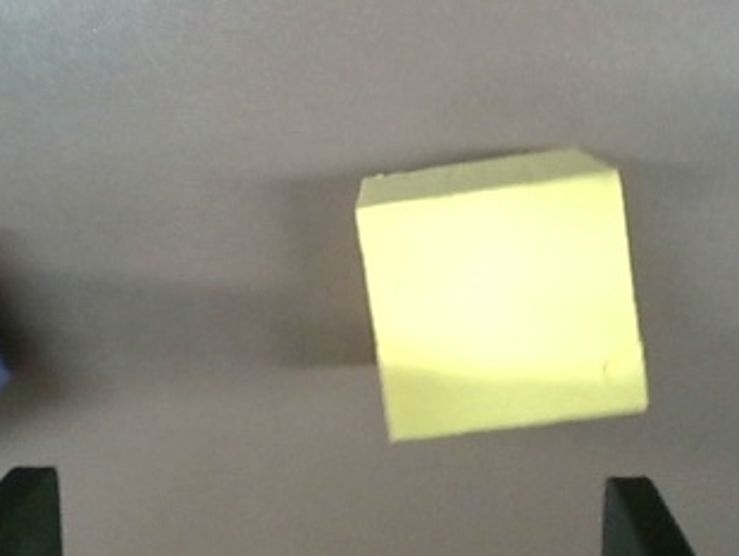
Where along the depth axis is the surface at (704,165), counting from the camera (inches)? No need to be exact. 11 inches.
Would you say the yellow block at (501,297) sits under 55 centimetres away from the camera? Yes.
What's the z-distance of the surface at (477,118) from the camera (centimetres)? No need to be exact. 27 centimetres.
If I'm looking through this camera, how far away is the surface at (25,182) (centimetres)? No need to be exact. 28 centimetres.
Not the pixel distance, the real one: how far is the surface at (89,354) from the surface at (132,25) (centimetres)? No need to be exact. 10 centimetres.
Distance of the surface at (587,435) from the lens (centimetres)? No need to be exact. 29 centimetres.
